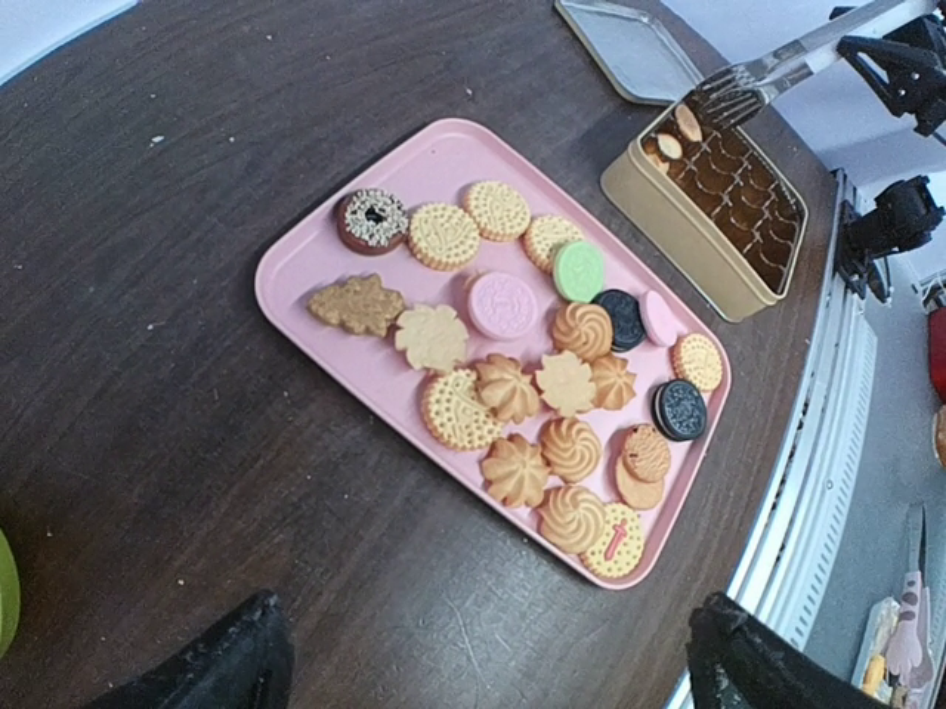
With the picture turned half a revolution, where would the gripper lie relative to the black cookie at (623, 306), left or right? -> right
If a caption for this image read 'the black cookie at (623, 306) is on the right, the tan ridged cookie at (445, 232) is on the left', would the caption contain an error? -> no
